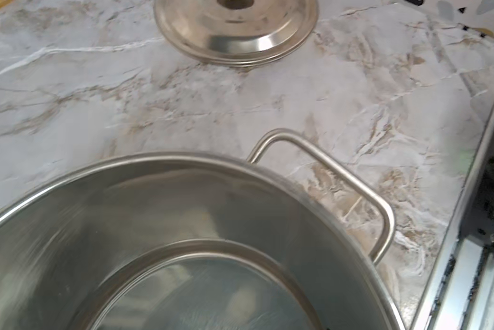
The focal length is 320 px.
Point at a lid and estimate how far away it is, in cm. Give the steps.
Position in the image: (237, 5)
Edge pixels: (154, 9), (317, 9)
Size in the image = 317 - 154 = 163 px
True size ≈ 25.9 cm
Depth = focal length × true size / size in the image = 320 × 25.9 / 163 = 50.8 cm
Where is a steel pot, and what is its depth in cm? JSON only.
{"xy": [167, 265], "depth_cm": 33.6}
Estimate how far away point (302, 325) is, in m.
0.32
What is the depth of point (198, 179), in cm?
21.7
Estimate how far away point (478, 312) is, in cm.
34.0
